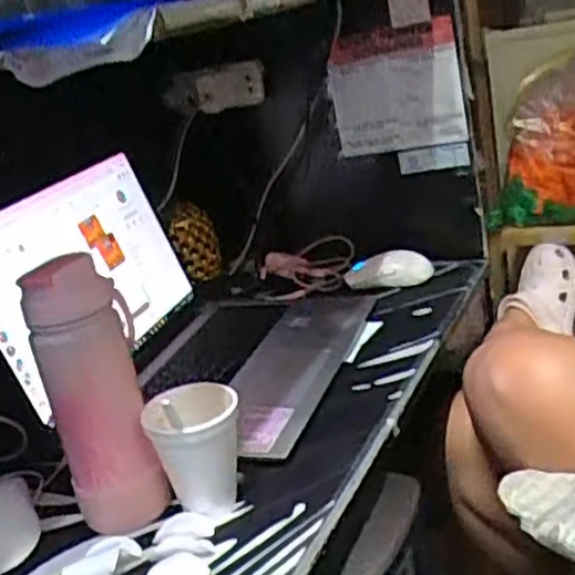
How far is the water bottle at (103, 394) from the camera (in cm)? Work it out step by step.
Opposite edges: (62, 255), (131, 533)
Actual size ≈ 23.1 cm
Size in the image = √((131 - 62)² + (533 - 255)²) = 286 px
Focal length ≈ 790 px
Depth = focal length × actual size / size in the image = 790 × 23.1 / 286 = 63.8 cm
